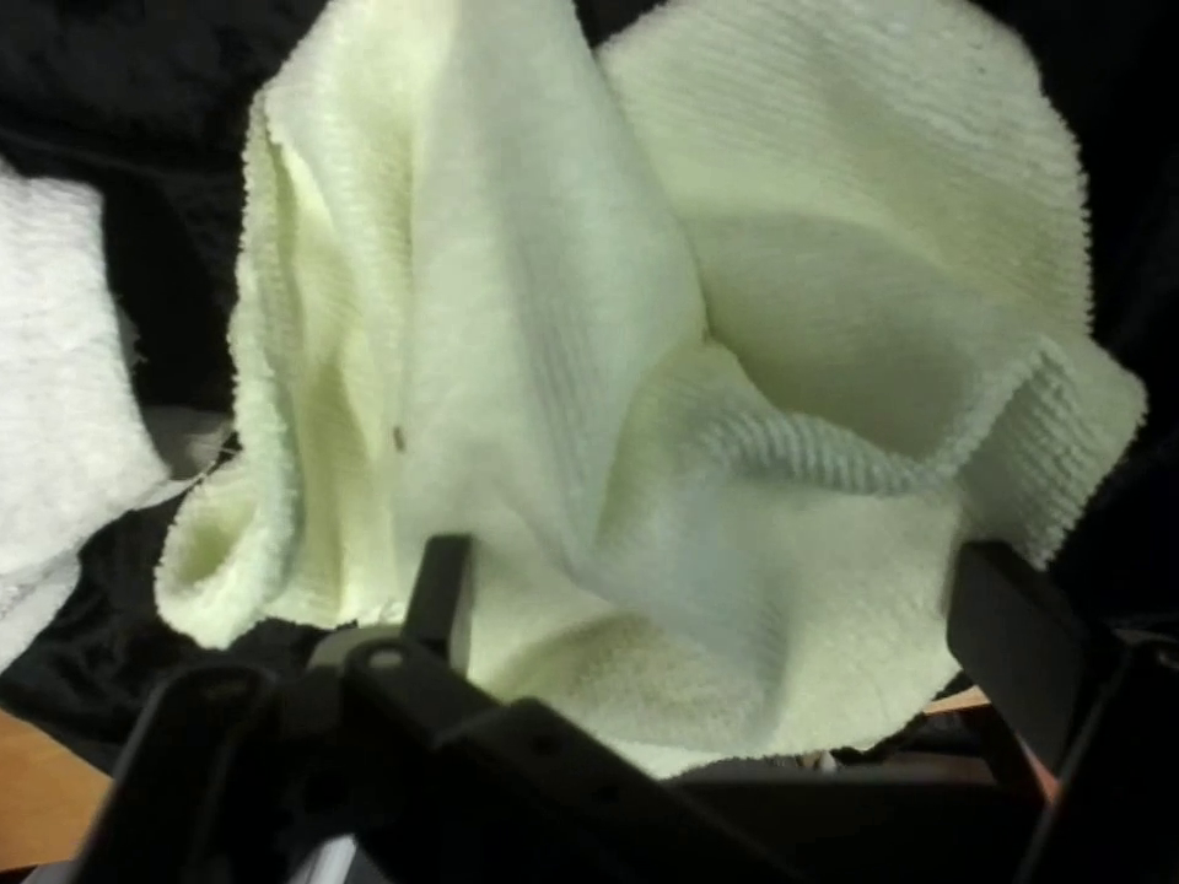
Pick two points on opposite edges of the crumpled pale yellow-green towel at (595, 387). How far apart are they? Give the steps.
Real size ≈ 14.7 cm
Edge pixels: (236, 387), (1141, 387)
Size in the image = 1141 − 236 = 905 px
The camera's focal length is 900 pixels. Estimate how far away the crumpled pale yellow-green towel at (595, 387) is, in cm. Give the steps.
Depth = focal length × real size / size in the image = 900 × 14.7 / 905 = 14.6 cm
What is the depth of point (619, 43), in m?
0.158
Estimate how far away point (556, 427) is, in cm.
14.2
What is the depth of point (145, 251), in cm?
20.7
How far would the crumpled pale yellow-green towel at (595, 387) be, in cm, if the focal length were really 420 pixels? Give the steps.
Depth = focal length × real size / size in the image = 420 × 14.7 / 905 = 6.8 cm
